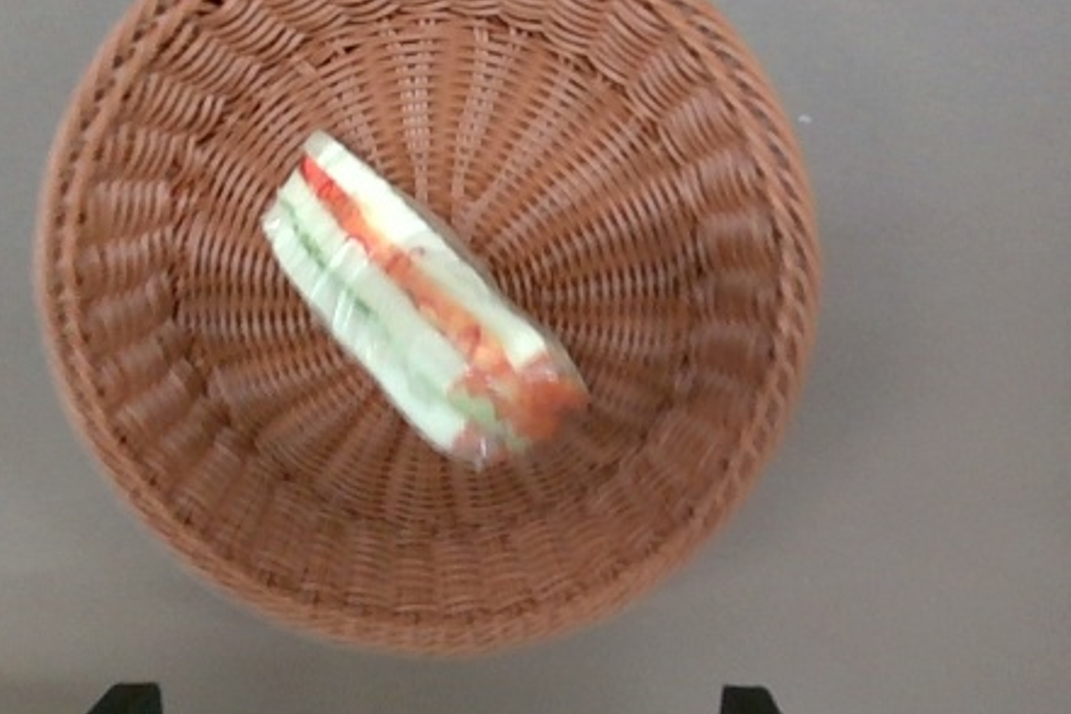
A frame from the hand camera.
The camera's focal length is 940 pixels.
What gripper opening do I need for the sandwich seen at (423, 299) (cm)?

5.0 cm

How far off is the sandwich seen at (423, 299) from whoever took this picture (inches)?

12.1 in

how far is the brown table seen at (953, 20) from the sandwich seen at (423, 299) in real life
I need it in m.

0.247 m

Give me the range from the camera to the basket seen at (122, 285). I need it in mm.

373 mm

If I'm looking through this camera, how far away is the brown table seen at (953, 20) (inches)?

14.8 in

